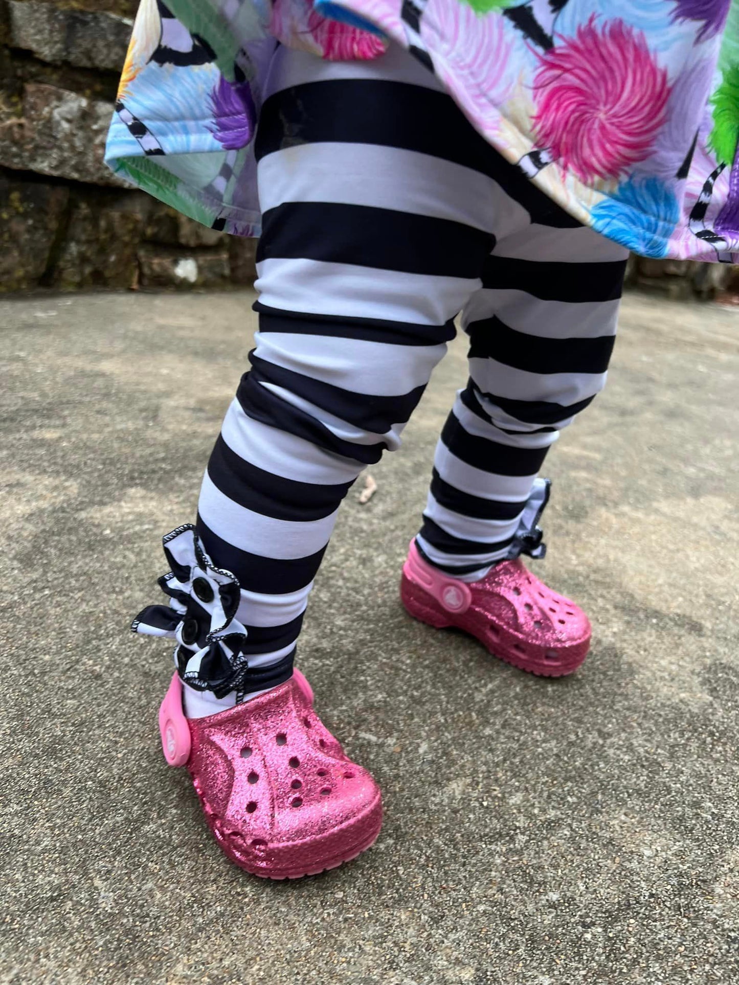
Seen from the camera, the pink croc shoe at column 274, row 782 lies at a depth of 542 mm.
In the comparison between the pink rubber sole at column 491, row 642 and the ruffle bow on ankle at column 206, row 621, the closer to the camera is the ruffle bow on ankle.
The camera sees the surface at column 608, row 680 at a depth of 716 mm.
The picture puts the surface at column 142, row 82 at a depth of 513 mm.
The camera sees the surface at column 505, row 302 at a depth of 618 mm.
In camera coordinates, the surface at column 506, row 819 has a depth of 581 mm.
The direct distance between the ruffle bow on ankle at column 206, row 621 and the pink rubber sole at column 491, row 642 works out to 258 mm.
